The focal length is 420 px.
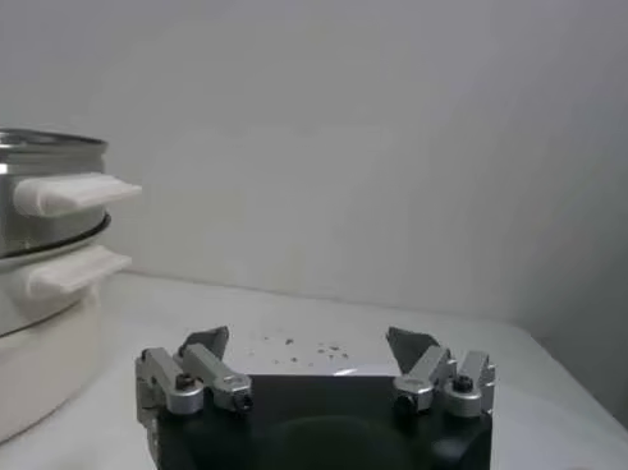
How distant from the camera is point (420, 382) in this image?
6.13 inches

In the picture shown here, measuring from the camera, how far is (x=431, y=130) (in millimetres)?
593

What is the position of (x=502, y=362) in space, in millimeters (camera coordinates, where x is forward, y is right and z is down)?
(533, 234, 159)

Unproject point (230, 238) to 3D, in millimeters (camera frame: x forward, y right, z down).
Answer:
(644, -130, 5)

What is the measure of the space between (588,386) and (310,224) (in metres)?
0.51

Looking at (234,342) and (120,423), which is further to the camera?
(234,342)

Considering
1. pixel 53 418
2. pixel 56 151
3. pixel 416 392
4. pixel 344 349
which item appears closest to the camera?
pixel 416 392

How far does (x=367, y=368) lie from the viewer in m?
0.48

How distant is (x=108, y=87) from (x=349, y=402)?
62.1cm

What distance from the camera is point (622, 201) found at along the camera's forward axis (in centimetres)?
60.4

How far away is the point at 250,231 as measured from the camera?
0.64 metres

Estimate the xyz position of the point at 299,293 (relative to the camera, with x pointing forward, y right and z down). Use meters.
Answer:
(0.659, -0.023, 0.091)

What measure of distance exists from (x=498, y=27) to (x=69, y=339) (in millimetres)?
611

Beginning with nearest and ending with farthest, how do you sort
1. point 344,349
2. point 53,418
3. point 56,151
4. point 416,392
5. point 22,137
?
point 416,392 < point 56,151 < point 53,418 < point 22,137 < point 344,349

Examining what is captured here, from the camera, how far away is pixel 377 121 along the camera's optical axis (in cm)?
59.3

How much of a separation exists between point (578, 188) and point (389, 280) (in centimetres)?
29.1

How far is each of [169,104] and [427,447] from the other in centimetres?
59.4

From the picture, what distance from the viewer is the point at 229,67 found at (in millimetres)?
588

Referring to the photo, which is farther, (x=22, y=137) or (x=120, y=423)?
(x=22, y=137)

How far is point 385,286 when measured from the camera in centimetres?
65.0

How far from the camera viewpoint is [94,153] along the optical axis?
32.6cm

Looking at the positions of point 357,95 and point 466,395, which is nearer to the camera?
point 466,395

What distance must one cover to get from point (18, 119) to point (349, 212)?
0.53 meters
